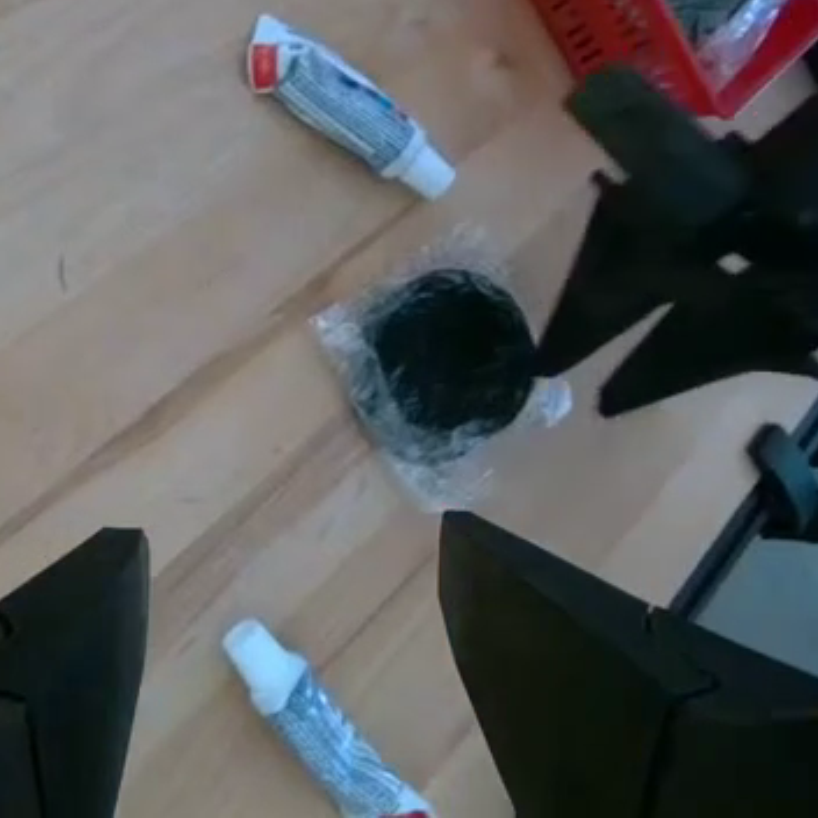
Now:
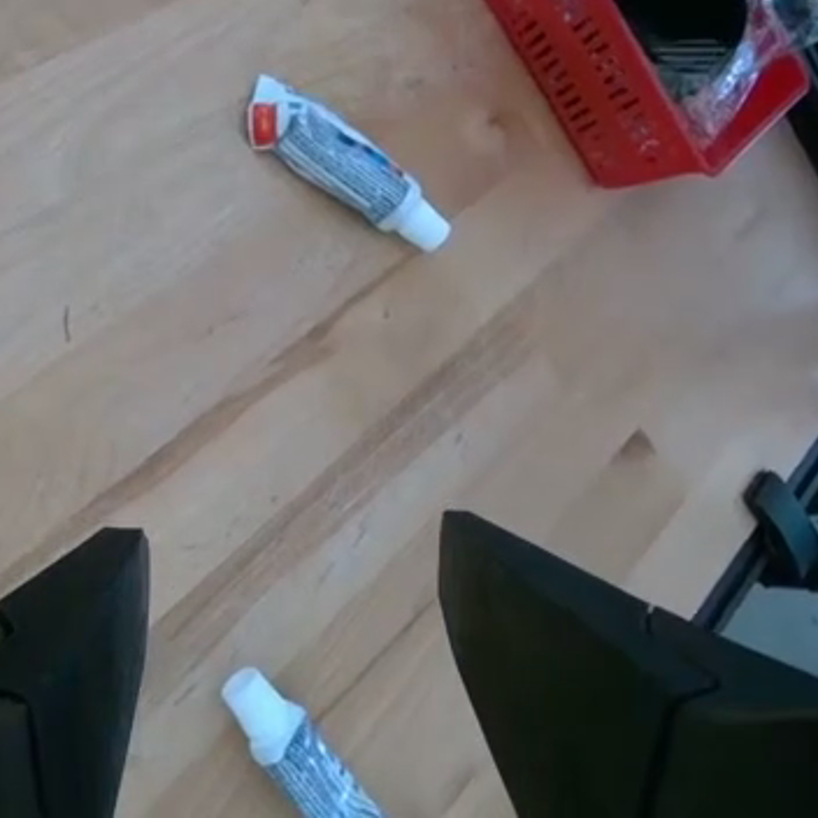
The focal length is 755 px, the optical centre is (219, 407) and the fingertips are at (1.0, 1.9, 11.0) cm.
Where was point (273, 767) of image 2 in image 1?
[274, 716]
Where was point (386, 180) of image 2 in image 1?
[390, 124]
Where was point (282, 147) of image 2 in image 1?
[283, 90]
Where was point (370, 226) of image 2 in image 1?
[373, 173]
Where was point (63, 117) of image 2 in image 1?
[57, 59]
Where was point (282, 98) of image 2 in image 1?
[283, 39]
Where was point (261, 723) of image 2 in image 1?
[262, 674]
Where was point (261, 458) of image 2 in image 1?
[261, 412]
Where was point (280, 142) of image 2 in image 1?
[280, 85]
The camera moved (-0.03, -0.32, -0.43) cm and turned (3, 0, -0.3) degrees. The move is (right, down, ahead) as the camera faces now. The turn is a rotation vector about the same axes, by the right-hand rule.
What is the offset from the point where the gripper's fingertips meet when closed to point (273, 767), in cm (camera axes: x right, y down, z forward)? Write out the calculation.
Same point in image 1: (274, 716)
Lens distortion: small
Without the rotation = (274, 716) rotated by (-3, 0, 0.3) degrees = (274, 764)
Disparity in y = 764 - 767 = -3 px, too small to triangulate
Depth by eye ~ 25.3 cm
Right of the camera = (x - centre x) * depth / focal length = (273 - 219) * 25.3 / 755 = 1.8 cm
Down from the camera = (y - centre y) * depth / focal length = (767 - 407) * 25.3 / 755 = 12.1 cm
Offset = (right, down, depth) - fingertips = (1.8, 12.1, 25.3) - (1.0, 1.9, 11.0) = (0.8, 10.2, 14.3) cm
If I closed now, would that point be between the fingertips? no
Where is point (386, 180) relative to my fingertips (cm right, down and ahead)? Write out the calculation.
Same point in image 1: (390, 124)
Lens distortion: small
Without the rotation = (390, 124) rotated by (-3, 0, 0.3) degrees = (388, 169)
Disparity in y = 169 - 180 = -11 px
Pixels from centre = 169 - 407 = -238 px
Depth = (focal length * move down - pixels from centre * move ahead) / disparity = (755 * (-0.32) - (-238) * (-0.43)) / (-11) = (-241.6 - 102.34) / (-11) = -343.94 / (-11) = 31.3 cm
Right of the camera = (x - centre x) * depth / focal length = (386 - 219) * 31.3 / 755 = 6.9 cm
Down from the camera = (y - centre y) * depth / focal length = (180 - 407) * 31.3 / 755 = -9.4 cm
Offset = (right, down, depth) - fingertips = (6.9, -9.4, 31.3) - (1.0, 1.9, 11.0) = (5.9, -11.3, 20.3) cm
If I closed now, would that point be between the fingertips? no
